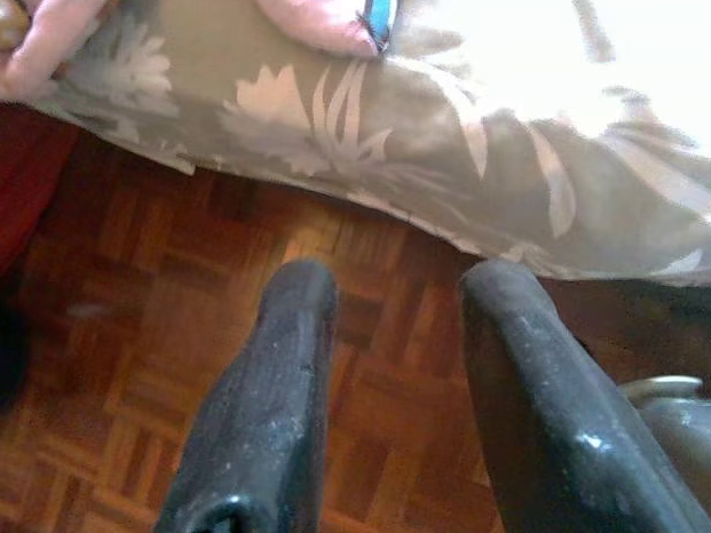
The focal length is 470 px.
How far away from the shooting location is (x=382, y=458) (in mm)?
678

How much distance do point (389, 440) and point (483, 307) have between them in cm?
64.3

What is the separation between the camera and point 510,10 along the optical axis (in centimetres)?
24.8

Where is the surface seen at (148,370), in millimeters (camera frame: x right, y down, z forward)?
(-341, 171, 761)

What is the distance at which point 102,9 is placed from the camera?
0.270 m

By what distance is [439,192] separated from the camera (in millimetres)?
327

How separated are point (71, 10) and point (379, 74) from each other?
175 mm

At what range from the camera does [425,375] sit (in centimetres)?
66.7

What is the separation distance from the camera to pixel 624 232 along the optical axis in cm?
28.4

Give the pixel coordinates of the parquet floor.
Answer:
(166, 367)

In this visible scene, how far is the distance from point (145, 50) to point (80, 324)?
638mm

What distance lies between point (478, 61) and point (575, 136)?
0.223 ft

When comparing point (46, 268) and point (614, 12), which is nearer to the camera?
point (614, 12)

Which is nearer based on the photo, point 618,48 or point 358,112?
point 618,48

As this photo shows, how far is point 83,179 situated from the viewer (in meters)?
0.792

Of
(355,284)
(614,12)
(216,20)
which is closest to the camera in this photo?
(614,12)

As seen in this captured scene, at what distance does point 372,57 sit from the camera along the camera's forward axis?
0.856ft

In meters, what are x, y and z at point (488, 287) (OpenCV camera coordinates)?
(0.025, 0.004, 0.087)
